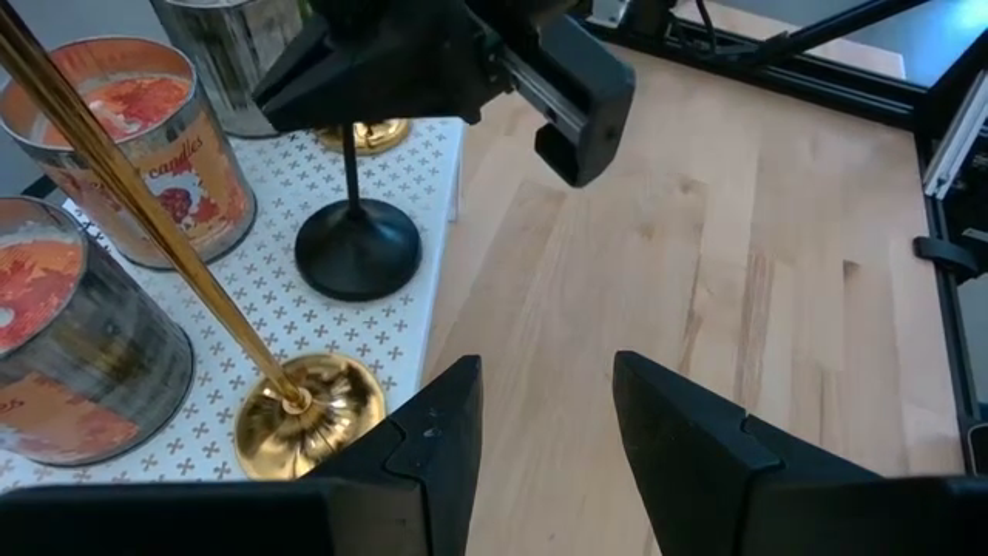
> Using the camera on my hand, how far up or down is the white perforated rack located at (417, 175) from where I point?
Up by 10 mm
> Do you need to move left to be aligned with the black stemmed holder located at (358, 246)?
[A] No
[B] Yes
B
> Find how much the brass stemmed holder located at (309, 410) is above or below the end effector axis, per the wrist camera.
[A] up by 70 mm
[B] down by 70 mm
B
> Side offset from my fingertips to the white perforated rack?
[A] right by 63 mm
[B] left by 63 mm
B
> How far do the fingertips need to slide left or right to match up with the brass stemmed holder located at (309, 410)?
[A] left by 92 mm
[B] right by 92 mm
A
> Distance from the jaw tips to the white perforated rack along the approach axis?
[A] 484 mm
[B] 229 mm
B
